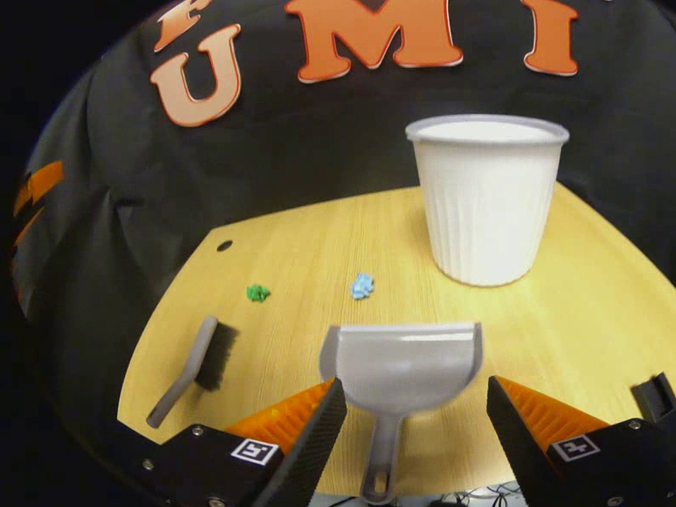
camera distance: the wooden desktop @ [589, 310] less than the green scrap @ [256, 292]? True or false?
True.

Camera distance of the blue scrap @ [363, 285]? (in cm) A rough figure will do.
41 cm.

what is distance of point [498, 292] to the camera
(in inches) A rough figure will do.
13 in.

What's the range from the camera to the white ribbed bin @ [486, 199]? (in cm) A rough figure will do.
25 cm.

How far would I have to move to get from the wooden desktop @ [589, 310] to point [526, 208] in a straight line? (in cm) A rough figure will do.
20 cm.

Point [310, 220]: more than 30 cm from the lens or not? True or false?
True.

